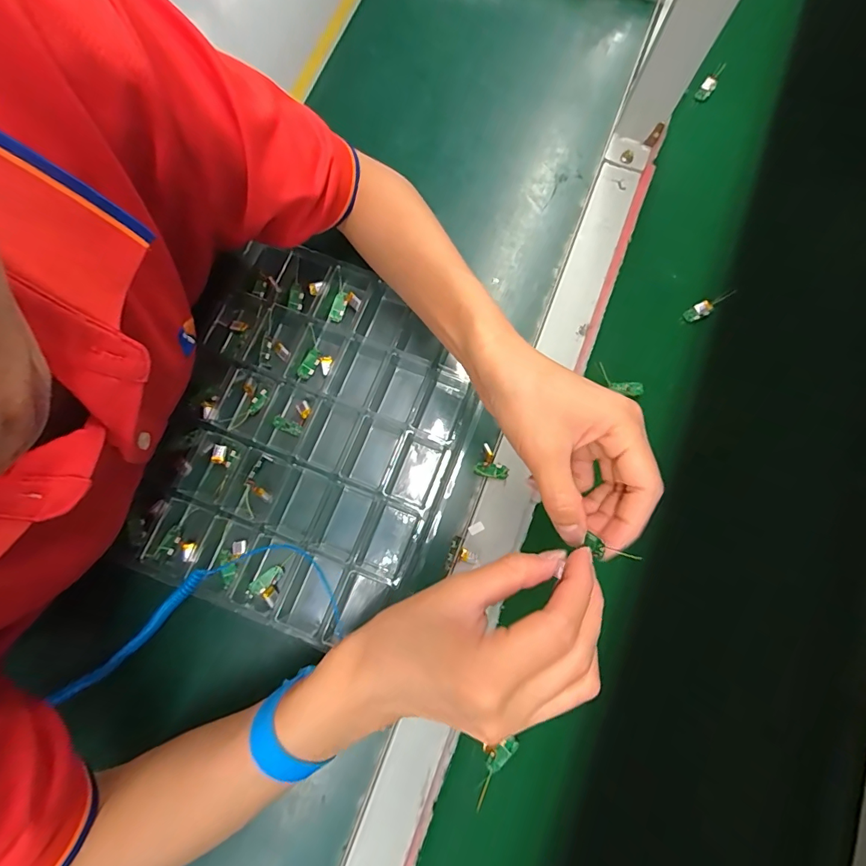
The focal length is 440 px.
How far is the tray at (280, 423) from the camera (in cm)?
36.8
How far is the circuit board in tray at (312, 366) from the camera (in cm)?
38.1
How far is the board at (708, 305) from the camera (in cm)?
41.2
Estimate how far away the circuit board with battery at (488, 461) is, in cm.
36.4
